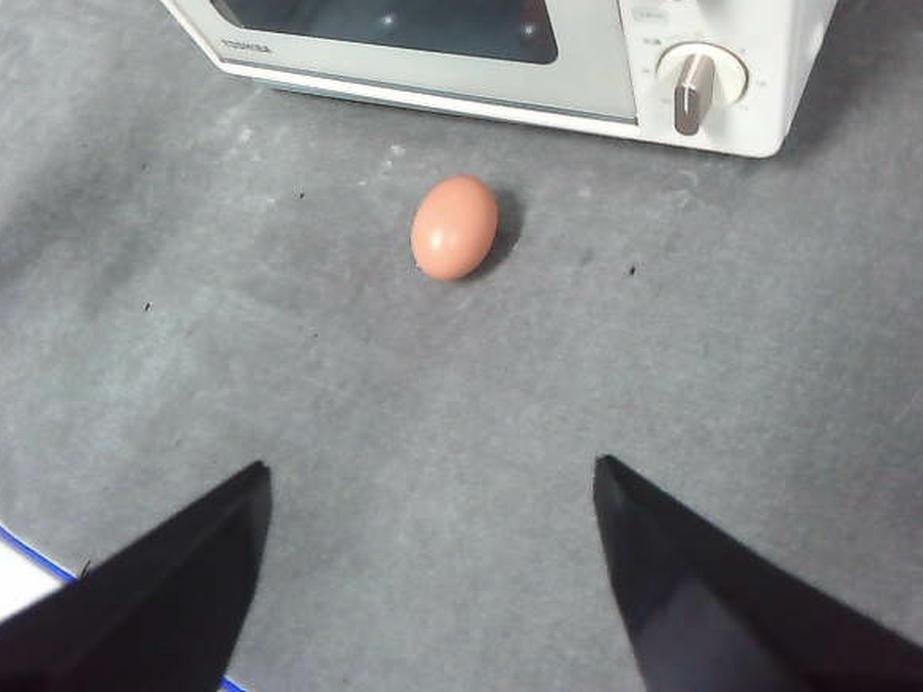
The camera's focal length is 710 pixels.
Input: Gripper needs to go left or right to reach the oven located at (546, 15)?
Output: right
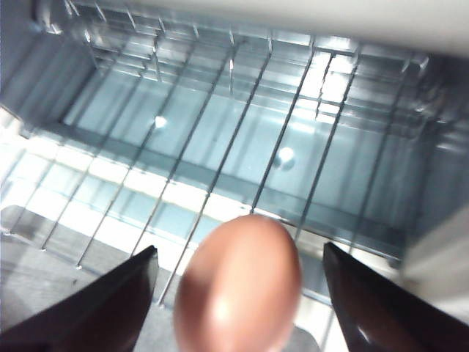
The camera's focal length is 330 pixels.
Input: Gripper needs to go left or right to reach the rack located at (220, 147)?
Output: left
